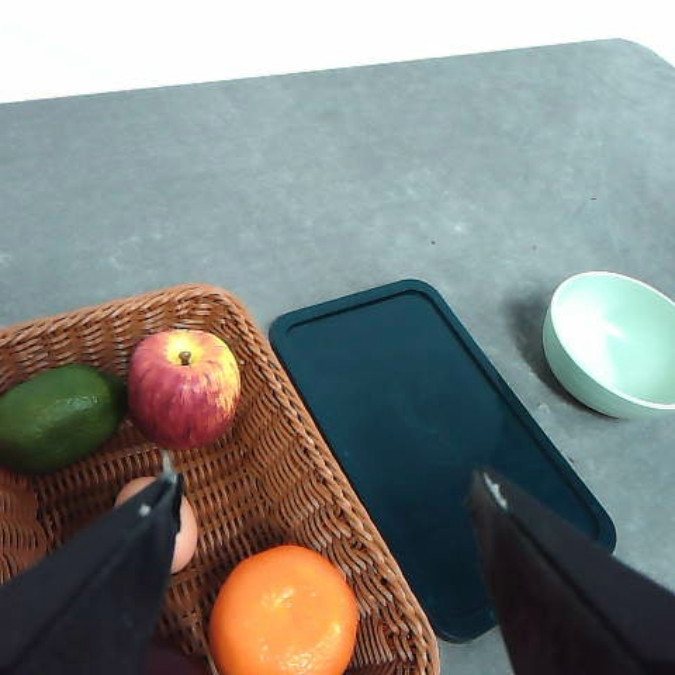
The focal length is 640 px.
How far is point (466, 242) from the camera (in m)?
0.643
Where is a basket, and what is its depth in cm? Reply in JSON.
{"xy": [269, 485], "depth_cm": 41.9}
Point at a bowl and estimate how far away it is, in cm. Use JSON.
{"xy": [622, 348], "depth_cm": 58.6}
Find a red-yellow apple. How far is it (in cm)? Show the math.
Pixel: (184, 373)
Edge pixels: (184, 329), (184, 447)
Apparent span = 447 - 329 = 118 px
True span ≈ 7.5 cm
Distance from the camera = focal length · true span / apparent span = 640 · 7.5 / 118 = 40.7 cm
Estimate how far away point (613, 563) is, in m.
0.090
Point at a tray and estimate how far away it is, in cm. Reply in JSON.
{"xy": [407, 400], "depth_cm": 50.3}
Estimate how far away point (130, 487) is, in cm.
37.4
